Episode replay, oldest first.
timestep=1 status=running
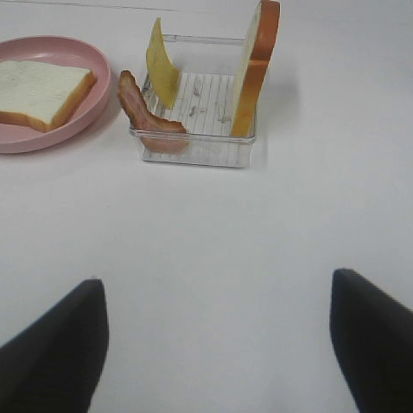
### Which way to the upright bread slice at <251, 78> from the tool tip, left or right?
Right.

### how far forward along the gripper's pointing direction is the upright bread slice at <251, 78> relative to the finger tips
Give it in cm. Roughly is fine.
34 cm.

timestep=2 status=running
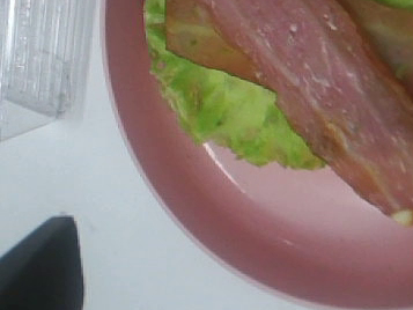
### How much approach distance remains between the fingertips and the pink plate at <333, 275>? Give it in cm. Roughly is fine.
9 cm.

